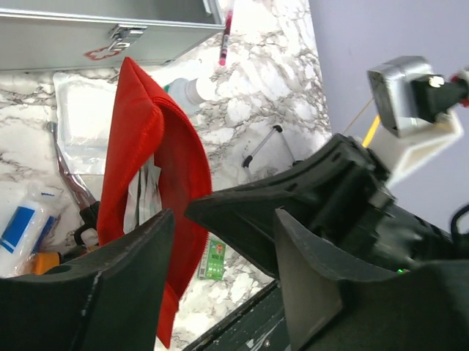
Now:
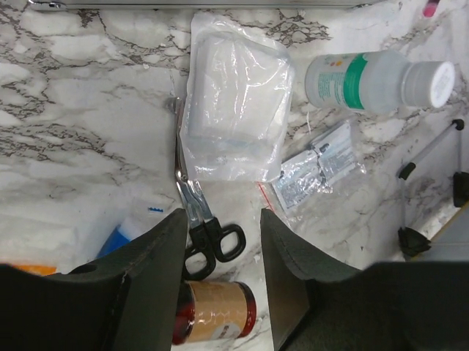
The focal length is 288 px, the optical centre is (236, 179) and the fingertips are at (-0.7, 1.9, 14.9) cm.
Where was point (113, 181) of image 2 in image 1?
[12, 179]
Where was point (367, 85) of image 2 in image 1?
[174, 100]
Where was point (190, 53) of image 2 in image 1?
[56, 95]
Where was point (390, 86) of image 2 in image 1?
[183, 97]
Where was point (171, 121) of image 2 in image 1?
[50, 137]
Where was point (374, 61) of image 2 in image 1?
[171, 85]
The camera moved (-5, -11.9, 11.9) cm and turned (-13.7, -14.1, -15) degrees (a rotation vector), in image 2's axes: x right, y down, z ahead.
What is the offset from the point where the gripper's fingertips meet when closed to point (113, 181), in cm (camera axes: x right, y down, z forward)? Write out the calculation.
In image 1: (12, 179)
Lens distortion: small
With the camera's turn undone = (12, 179) rotated by (13.7, 14.1, 15) degrees = (116, 69)
Parallax in y = 69 - 181 = -112 px
Pixels from centre = 69 - 179 = -110 px
Depth = (focal length × move down - pixels from centre × move ahead) / parallax = (288 × (-11.9) - (-110) × 11.9) / (-112) = (-3427.2 - (-1309)) / (-112) = -2118.2 / (-112) = 18.9 cm
Right of the camera = (x - centre x) × depth / focal length = (113 - 236) × 18.9 / 288 = -8.1 cm
Down from the camera = (y - centre y) × depth / focal length = (181 - 179) × 18.9 / 288 = 0.1 cm
From the fingertips = (right, down, depth) - fingertips = (-8.1, 0.1, 18.9) - (-0.7, 1.9, 14.9) = (-7.4, -1.8, 4.0) cm
Between the fingers? no
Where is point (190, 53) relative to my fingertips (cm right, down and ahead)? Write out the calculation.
In image 1: (56, 95)
Lens distortion: small
With the camera's turn undone = (56, 95) rotated by (13.7, 14.1, 15) degrees = (164, -9)
Parallax in y = -9 - 53 = -62 px
Pixels from centre = -9 - 179 = -188 px
Depth = (focal length × move down - pixels from centre × move ahead) / parallax = (288 × (-11.9) - (-188) × 11.9) / (-62) = (-3427.2 - (-2237.2)) / (-62) = -1190 / (-62) = 19.2 cm
Right of the camera = (x - centre x) × depth / focal length = (190 - 236) × 19.2 / 288 = -3.1 cm
Down from the camera = (y - centre y) × depth / focal length = (53 - 179) × 19.2 / 288 = -8.4 cm
From the fingertips = (right, down, depth) - fingertips = (-3.1, -8.4, 19.2) - (-0.7, 1.9, 14.9) = (-2.4, -10.3, 4.3) cm
Between the fingers? no
